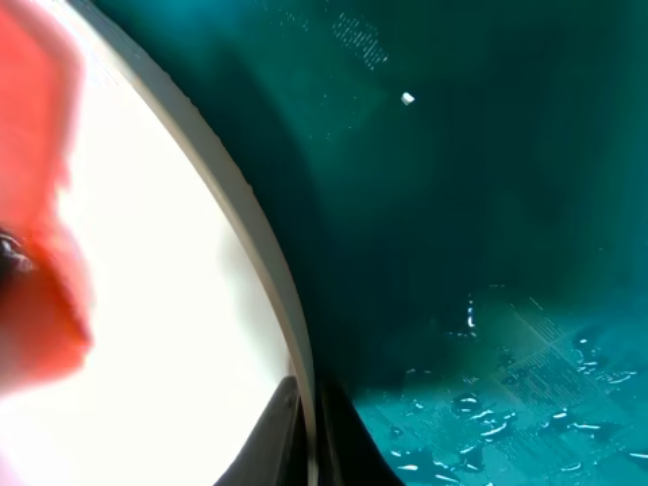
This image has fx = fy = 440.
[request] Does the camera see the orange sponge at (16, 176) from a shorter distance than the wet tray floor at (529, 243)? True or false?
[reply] False.
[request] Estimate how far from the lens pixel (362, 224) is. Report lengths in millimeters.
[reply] 80
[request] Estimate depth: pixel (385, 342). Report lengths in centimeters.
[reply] 9.0
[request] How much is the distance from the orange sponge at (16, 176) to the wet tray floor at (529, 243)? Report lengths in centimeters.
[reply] 10.7
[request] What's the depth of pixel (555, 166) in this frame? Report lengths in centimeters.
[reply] 6.7
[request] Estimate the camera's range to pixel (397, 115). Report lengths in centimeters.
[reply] 7.0
